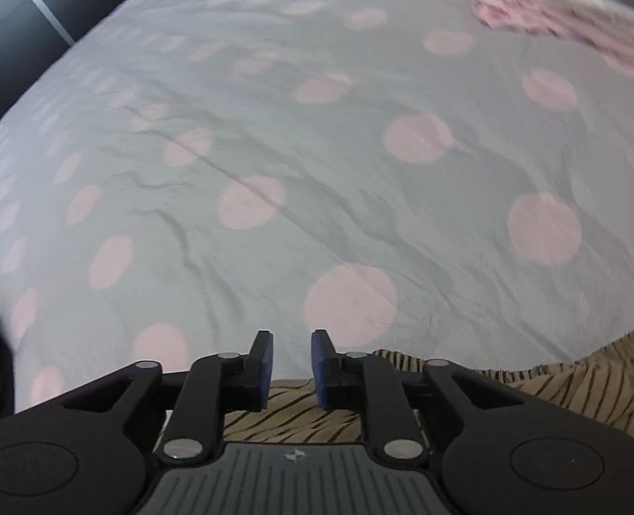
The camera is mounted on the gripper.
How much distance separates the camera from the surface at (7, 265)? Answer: 465 mm.
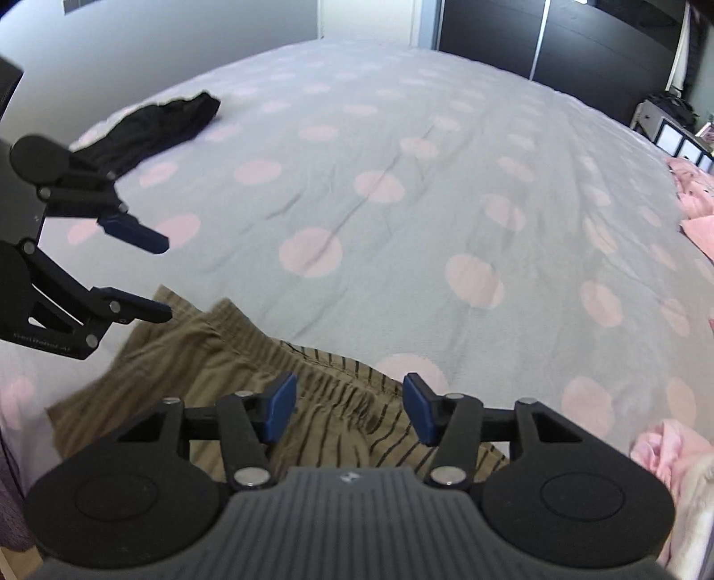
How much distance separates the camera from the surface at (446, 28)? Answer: 1636 mm.
